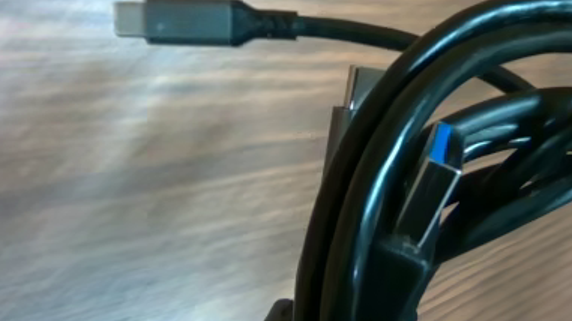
What's the camera's distance to the spot at 155,99?
Roughly 8.7 in.
How far does the camera sit from the spot at 472,210?
The spot at 472,210 sits about 3.4 in away.
the camera and the spot at 50,63 more than 3.8 in apart? Return a boolean.
true
Of the two, the spot at 42,72 and the spot at 557,56, which is closest to the camera?
It's the spot at 42,72.
Need to know how much deeper the spot at 301,210 is than the spot at 80,236.
1.4 in behind.
